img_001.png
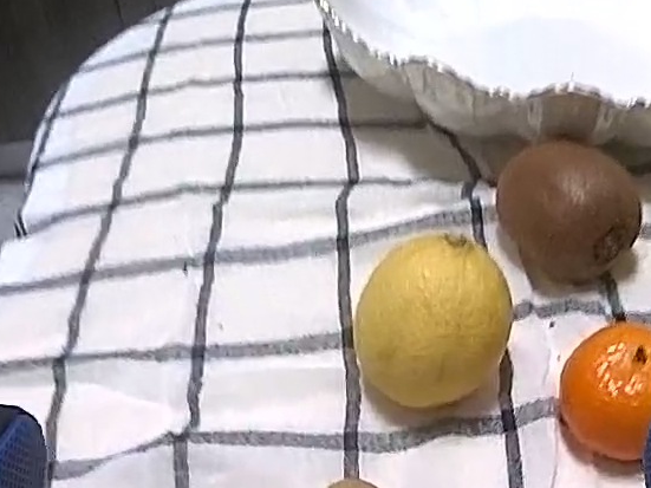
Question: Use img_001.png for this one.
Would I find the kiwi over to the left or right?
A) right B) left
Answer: A) right

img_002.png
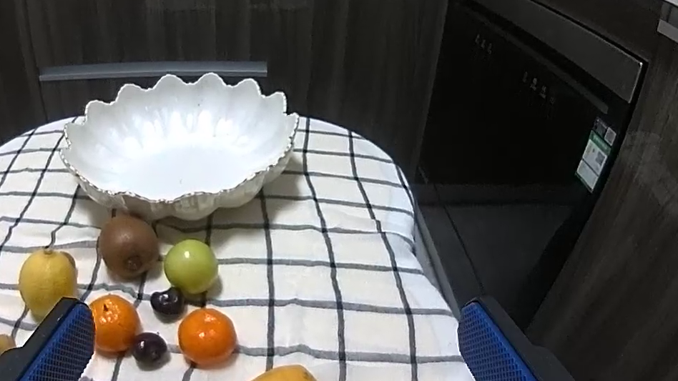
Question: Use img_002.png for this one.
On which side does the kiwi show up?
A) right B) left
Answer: B) left

